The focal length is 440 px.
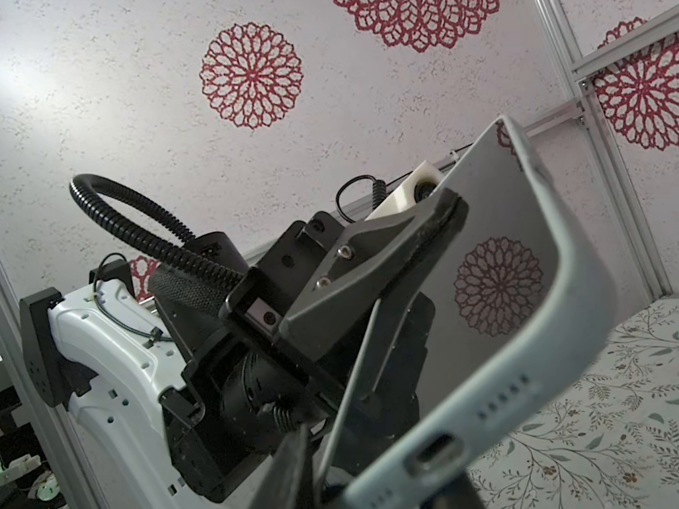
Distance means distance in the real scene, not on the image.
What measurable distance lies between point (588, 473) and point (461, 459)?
56.0cm

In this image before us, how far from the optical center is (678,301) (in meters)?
0.737

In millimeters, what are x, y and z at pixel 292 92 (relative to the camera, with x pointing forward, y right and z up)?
(744, -78, 262)

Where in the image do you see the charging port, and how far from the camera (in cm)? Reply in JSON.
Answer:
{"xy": [435, 449], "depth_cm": 7.3}

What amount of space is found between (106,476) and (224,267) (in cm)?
65.3

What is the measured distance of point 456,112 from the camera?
0.778 m

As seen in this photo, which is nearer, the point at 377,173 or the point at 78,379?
the point at 78,379

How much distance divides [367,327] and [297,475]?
0.077 metres

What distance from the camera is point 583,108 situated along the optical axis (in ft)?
2.574

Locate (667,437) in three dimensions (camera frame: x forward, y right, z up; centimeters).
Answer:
(50.7, 37.8, -19.4)

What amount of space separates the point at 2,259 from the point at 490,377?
2.765 ft

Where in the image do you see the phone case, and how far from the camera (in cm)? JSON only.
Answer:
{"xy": [527, 369], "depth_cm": 6.2}

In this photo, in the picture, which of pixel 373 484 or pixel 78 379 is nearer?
pixel 373 484

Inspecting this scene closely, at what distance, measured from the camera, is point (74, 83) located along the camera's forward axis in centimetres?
70.6

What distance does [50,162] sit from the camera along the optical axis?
713 mm

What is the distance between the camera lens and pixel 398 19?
754 mm

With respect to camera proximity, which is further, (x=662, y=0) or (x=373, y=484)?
(x=662, y=0)

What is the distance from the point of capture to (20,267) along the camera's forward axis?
720 mm

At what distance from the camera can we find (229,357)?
27.7 cm
